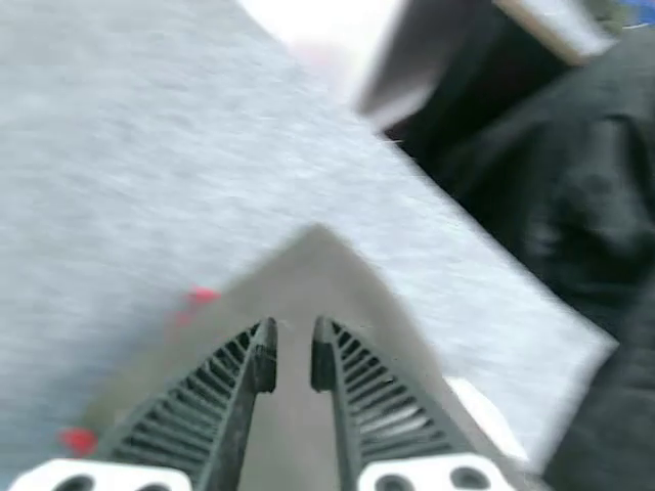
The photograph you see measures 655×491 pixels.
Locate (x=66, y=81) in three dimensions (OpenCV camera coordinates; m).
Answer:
(-0.200, -0.126, 0.368)

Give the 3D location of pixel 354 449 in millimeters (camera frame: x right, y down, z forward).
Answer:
(6, 37, 83)

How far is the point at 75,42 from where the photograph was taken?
0.388m

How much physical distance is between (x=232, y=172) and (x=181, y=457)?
317mm

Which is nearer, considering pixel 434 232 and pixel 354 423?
pixel 354 423

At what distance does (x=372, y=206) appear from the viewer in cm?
40.8

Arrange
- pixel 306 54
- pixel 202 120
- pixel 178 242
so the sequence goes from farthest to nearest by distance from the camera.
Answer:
pixel 306 54
pixel 202 120
pixel 178 242

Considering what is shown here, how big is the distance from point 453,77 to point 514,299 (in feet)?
1.673

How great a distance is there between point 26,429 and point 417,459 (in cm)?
25.1

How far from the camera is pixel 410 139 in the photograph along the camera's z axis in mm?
900

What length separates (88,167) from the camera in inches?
13.37

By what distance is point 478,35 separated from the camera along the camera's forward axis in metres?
0.726

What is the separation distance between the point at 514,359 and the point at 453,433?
316mm

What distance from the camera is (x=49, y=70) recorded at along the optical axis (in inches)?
14.50

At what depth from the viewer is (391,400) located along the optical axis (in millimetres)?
94

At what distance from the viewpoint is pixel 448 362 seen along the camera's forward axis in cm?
34.9

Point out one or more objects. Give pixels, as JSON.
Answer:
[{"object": "pale olive cloth", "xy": [308, 266]}]

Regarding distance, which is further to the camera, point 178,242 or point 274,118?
point 274,118
